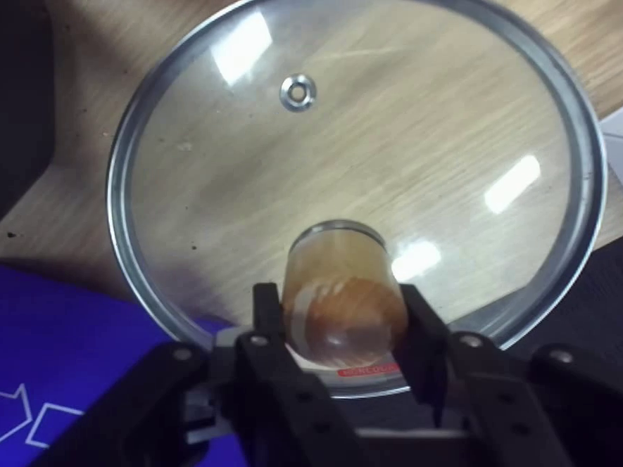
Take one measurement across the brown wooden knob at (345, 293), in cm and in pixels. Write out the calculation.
True size: about 3.5 cm
Edge pixels: (282, 302), (399, 286)
Size in pixels = sqrt((399 - 282)^2 + (302 - 286)^2) = 118 px
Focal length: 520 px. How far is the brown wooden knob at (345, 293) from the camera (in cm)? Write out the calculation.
Depth = focal length * true size / size in pixels = 520 * 3.5 / 118 = 15.4 cm
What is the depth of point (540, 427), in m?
0.09
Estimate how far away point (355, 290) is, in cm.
14.6
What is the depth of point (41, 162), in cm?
27.8
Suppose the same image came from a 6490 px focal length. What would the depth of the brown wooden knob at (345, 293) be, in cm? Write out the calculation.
Depth = focal length * true size / size in pixels = 6490 * 3.5 / 118 = 192.5 cm
